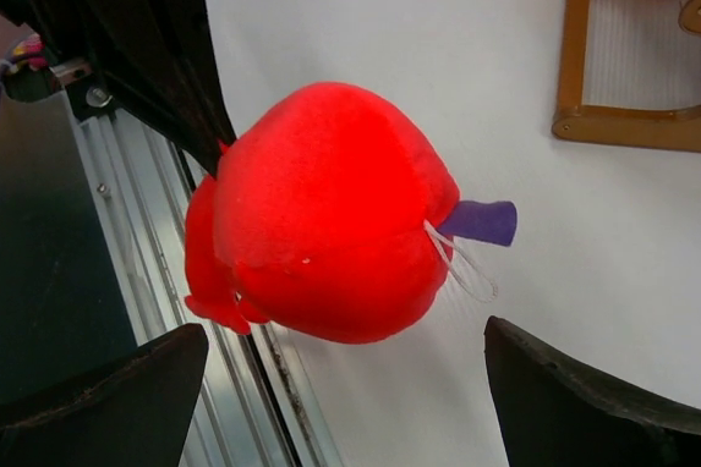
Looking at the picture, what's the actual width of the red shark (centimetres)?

10.8

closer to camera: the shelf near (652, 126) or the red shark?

red shark

